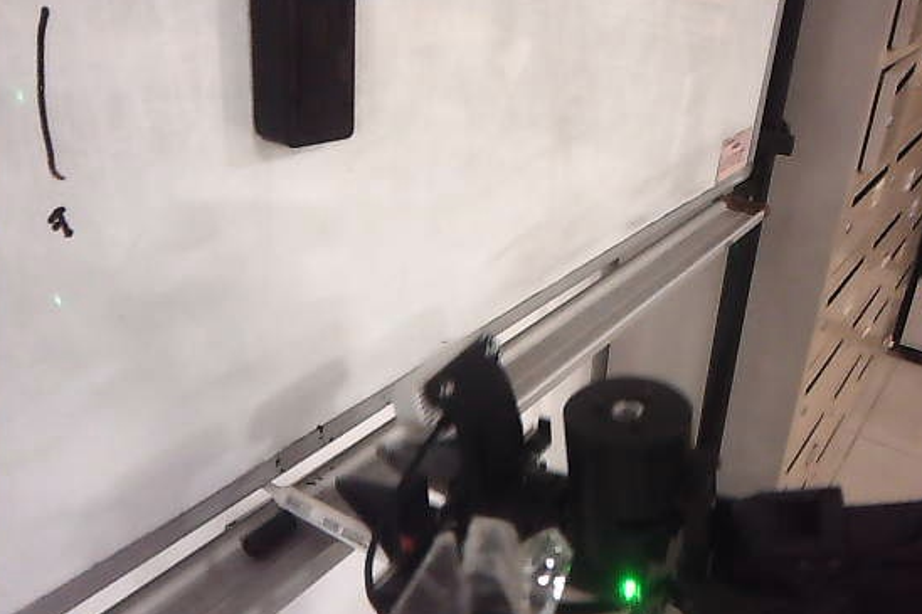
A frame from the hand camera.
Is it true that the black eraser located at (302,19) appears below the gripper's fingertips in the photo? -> No.
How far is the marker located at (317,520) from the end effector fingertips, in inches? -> Looks like 17.3 in.
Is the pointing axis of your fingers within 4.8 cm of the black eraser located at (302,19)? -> no
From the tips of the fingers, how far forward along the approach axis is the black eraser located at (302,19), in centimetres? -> 33.8 cm more.
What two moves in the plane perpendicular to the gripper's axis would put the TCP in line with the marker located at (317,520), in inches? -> Move the gripper 5.2 in left and 12.0 in down.
